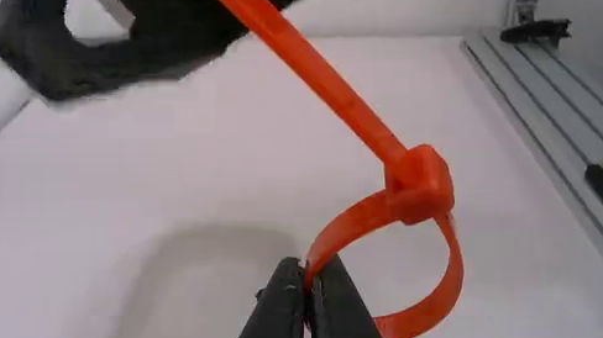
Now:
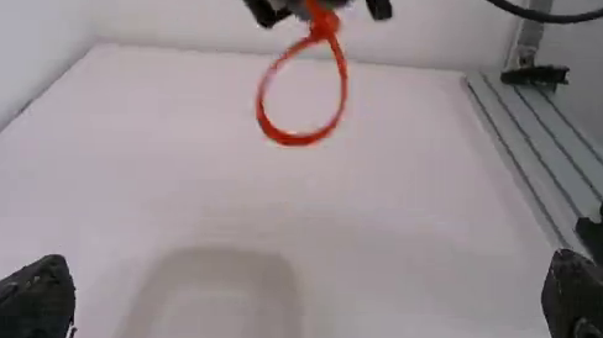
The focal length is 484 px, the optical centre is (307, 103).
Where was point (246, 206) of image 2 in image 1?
[247, 185]
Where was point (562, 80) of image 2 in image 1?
[564, 34]
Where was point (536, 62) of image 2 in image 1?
[536, 17]
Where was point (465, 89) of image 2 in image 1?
[465, 52]
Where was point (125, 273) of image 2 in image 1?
[128, 260]
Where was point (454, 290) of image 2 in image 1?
[464, 251]
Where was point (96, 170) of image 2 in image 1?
[95, 163]
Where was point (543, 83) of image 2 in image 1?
[545, 38]
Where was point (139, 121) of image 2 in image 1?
[135, 112]
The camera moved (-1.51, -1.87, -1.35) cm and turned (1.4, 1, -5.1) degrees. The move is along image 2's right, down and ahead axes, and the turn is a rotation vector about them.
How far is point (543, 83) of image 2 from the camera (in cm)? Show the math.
Same point in image 1: (545, 38)
Lens distortion: small
Corrected for the turn = (545, 38) rotated by (-1.4, -1, 5.1) degrees = (538, 71)
Parallax in y = 71 - 83 = -12 px
Pixels from centre = 71 - 103 = -32 px
Depth = (focal length × move down - pixels from centre × move ahead) / parallax = (484 × (-1.87) - (-32) × (-1.35)) / (-12) = (-905.08 - 43.2) / (-12) = -948.28 / (-12) = 79.0 cm
